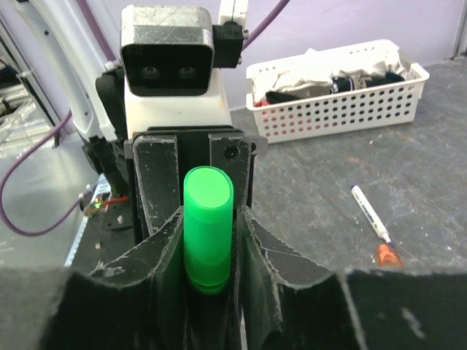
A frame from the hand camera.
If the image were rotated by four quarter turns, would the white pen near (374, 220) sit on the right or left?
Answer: right
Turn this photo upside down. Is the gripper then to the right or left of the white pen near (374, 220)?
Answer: right
